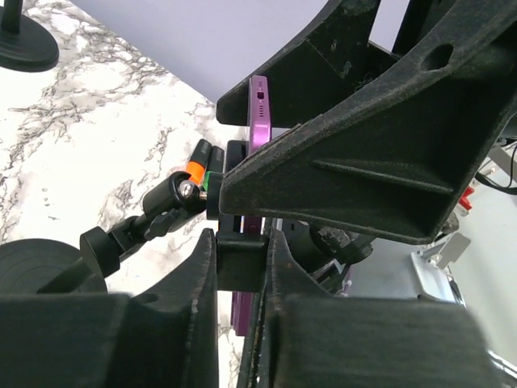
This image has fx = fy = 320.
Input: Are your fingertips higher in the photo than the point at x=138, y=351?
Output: Yes
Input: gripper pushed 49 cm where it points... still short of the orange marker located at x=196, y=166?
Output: No
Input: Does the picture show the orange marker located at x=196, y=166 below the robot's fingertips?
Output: No
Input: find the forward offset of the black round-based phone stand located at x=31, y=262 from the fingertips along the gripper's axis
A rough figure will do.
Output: 6 cm
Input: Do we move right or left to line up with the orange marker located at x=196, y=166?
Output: Left
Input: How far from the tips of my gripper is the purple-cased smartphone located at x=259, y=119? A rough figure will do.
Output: 6 cm
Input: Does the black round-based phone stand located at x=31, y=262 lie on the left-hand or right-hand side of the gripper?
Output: Left
